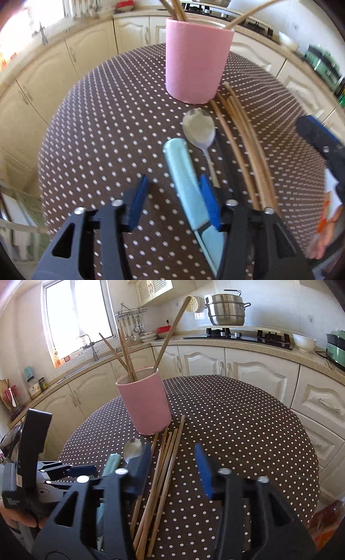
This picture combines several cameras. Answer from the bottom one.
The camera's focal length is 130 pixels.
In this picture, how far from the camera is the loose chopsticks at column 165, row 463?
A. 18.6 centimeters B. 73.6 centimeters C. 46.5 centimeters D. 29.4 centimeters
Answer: A
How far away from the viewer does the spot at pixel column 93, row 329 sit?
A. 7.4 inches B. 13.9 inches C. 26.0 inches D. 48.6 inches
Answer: D
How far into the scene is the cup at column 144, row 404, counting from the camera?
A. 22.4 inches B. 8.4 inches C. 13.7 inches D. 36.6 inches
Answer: B
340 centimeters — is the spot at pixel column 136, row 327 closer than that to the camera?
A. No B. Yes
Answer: B
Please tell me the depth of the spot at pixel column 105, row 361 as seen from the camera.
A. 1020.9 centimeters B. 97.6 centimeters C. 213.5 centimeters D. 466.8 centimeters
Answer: B
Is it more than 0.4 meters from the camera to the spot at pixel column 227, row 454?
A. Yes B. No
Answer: B
